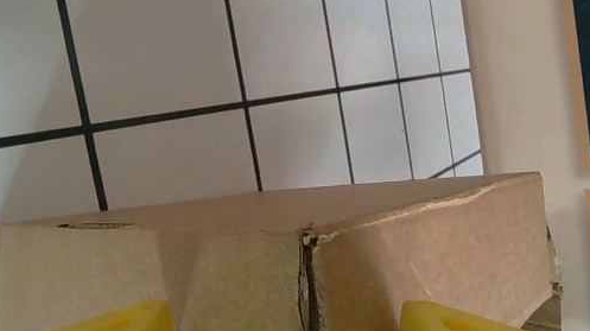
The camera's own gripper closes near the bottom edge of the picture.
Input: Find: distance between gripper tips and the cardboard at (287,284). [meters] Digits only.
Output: 0.016
